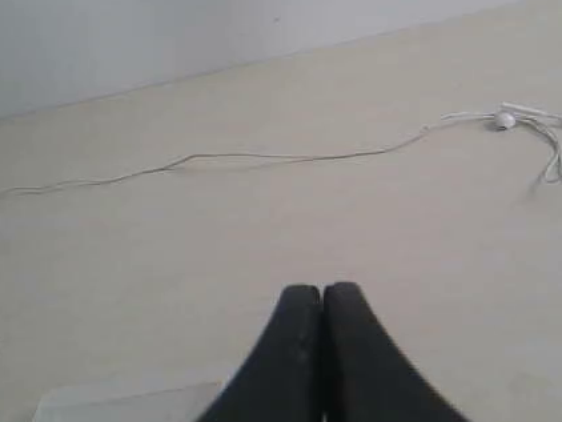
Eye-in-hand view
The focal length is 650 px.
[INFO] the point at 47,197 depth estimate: 61 centimetres
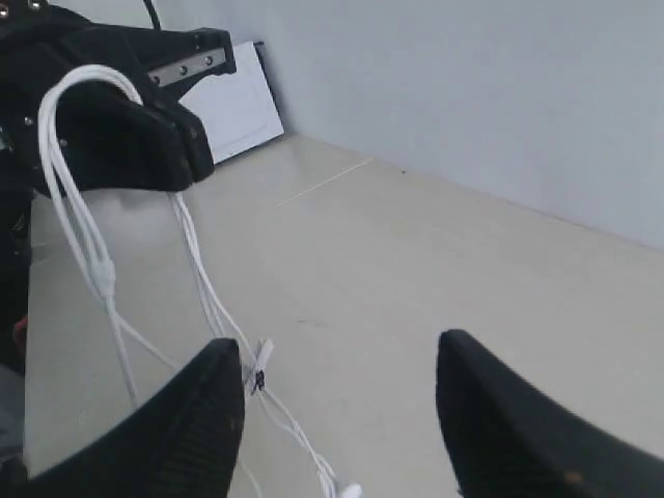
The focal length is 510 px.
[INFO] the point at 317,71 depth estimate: 110 centimetres
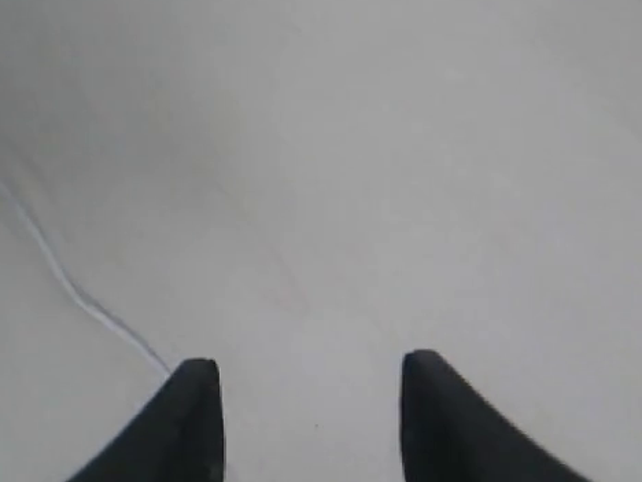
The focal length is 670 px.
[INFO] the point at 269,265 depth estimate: 20 centimetres
